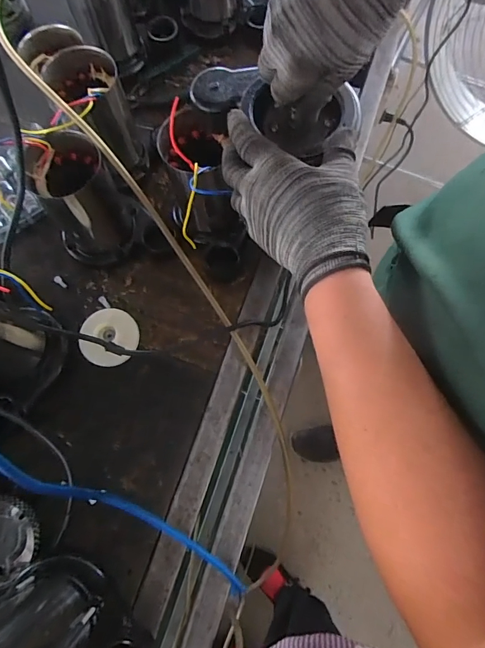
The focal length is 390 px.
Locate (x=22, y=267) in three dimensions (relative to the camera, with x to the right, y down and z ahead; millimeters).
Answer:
(-336, -87, 595)

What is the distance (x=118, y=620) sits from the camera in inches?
16.74

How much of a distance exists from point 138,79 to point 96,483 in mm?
656

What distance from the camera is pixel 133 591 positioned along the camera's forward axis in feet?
1.49

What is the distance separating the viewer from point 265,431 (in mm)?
525

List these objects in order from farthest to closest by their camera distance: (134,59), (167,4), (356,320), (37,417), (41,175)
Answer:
(167,4) → (134,59) → (37,417) → (41,175) → (356,320)

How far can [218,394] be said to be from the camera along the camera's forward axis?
0.54 m

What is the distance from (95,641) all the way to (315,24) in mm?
604

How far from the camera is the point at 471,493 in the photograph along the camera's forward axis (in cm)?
22.3

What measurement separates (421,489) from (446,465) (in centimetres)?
2.2

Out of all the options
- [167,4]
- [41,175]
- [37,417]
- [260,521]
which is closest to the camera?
[41,175]

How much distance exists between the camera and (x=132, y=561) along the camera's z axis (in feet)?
1.56

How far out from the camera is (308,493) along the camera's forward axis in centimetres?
122.6

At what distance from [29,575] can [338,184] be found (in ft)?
1.61

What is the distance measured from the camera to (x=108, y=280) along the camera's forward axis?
58.4 centimetres

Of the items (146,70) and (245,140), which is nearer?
(245,140)

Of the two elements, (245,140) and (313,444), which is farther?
(313,444)

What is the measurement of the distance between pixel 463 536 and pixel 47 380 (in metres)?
0.49

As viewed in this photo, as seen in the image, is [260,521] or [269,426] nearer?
[269,426]

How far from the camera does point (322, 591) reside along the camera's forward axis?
3.606 feet

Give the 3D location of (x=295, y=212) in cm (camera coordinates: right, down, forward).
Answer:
(4.3, -8.9, 31.1)

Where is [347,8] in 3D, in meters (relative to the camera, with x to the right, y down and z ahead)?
(0.075, -0.223, 0.275)

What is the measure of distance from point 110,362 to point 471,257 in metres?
0.45
